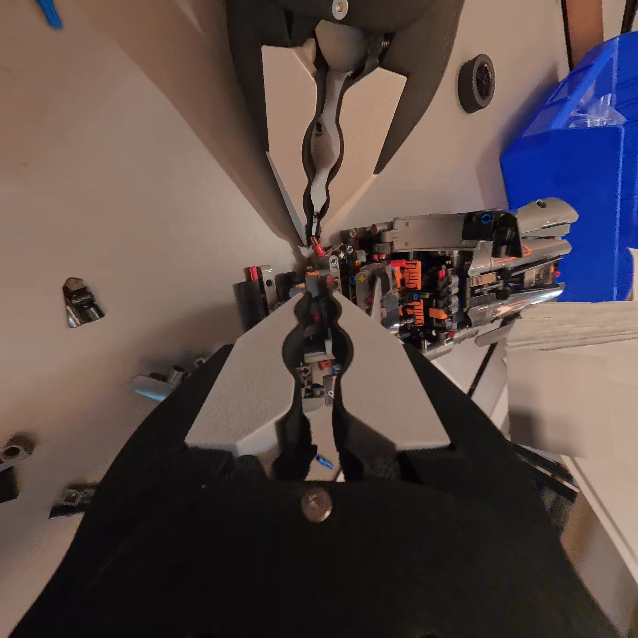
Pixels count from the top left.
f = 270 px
[request] Between the spot at pixel (479, 64) and the spot at pixel (512, 27), what's the distance (cm)? Digits only.
[reply] 10.4
[request] Is it the case that the spot at pixel (578, 182) is closer to the camera than the spot at pixel (628, 85)? Return a boolean.
[reply] true
[request] please estimate depth for the spot at pixel (61, 15)
(Unit: cm) Digits only.
[reply] 11.4
[request] From the spot at pixel (290, 333), how far is the spot at pixel (61, 15) (cm)? Digits only.
[reply] 16.7
